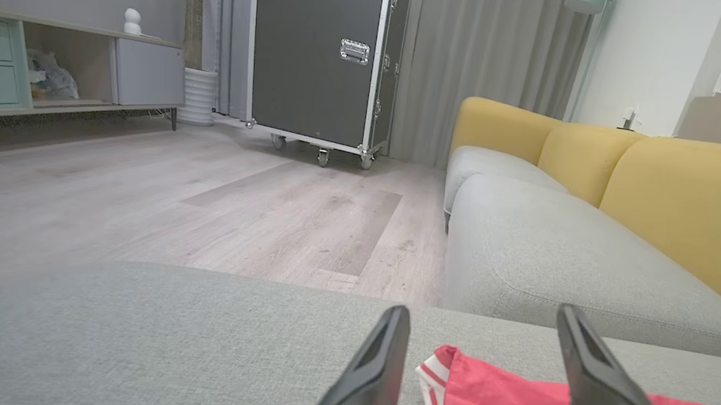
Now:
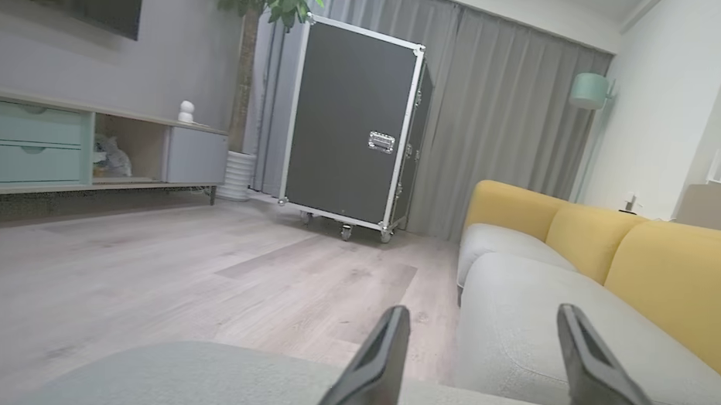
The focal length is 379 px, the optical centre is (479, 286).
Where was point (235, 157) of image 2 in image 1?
[194, 74]
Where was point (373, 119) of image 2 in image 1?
[344, 25]
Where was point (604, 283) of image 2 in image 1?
[599, 205]
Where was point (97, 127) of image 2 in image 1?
[29, 40]
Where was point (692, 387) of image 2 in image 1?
[693, 307]
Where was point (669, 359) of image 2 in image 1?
[669, 278]
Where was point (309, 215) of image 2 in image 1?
[281, 139]
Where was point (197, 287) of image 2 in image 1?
[161, 216]
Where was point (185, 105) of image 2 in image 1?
[130, 14]
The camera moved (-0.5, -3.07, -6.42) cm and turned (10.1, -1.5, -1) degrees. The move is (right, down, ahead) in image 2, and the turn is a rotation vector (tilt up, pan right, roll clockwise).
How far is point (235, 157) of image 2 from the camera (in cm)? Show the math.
Same point in image 1: (194, 74)
Lens distortion: too large to triangulate
Depth ≈ 268.3 cm
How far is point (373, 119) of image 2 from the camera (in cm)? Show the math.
Same point in image 1: (344, 25)
Lens distortion: small
With the camera's turn undone = (344, 25) rotated by (-10.1, 1.5, 1) degrees = (371, 113)
Shift in y = 113 - 119 = -6 px, too small to triangulate
Depth ≈ 237.2 cm
